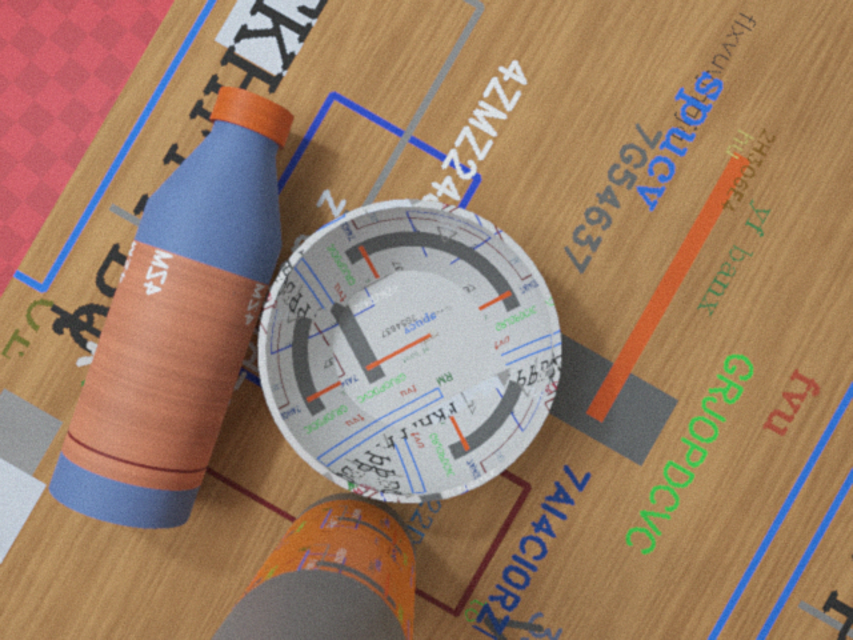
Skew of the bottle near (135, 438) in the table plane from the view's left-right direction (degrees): 71
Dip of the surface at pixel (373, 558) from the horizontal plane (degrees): 90
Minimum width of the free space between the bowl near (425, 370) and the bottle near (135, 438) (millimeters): 6
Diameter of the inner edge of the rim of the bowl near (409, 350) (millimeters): 109
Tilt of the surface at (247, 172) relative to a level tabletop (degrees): 38
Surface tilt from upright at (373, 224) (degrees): 25
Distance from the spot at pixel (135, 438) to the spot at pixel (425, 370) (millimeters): 117
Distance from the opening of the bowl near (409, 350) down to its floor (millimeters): 35
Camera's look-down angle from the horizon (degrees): 89
